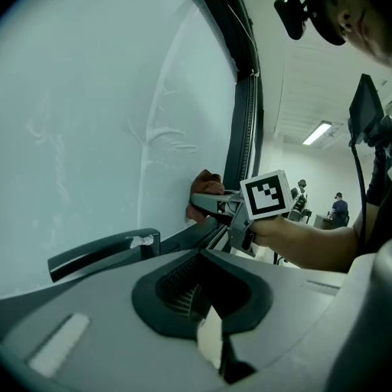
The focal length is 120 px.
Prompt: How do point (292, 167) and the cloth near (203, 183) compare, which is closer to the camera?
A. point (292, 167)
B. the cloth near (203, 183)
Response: B

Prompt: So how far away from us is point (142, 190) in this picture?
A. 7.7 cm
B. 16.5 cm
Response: B

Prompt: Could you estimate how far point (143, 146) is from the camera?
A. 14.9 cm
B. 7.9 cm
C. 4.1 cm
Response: A

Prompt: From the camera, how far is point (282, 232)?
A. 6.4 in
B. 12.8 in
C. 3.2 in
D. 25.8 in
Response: A

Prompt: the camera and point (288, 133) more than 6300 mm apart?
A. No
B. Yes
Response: A

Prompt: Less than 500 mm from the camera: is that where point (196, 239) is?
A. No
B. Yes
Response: B

